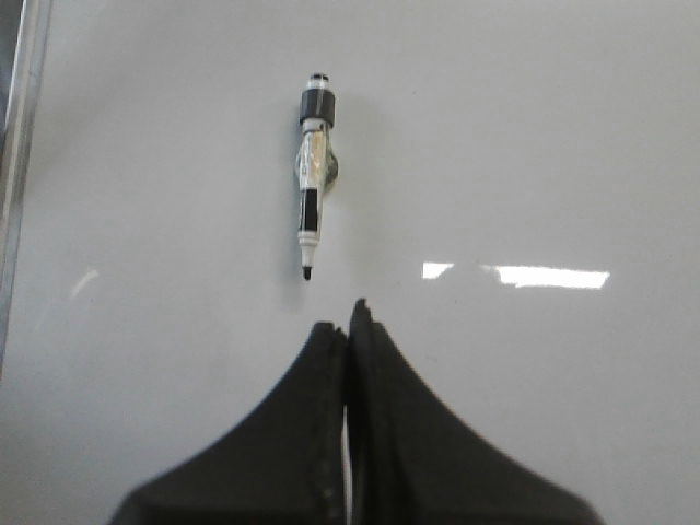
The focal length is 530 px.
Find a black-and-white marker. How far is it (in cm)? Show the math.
Pixel: (312, 176)
Edge pixels: (316, 73), (316, 247)
Size in the image = 247 − 73 = 174 px
Physical size ≈ 12.0 cm
Depth = focal length × physical size ÷ size in the image = 530 × 12.0 ÷ 174 = 36.6 cm
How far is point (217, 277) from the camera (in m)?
0.374
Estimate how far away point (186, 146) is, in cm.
39.1
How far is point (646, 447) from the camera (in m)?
0.340
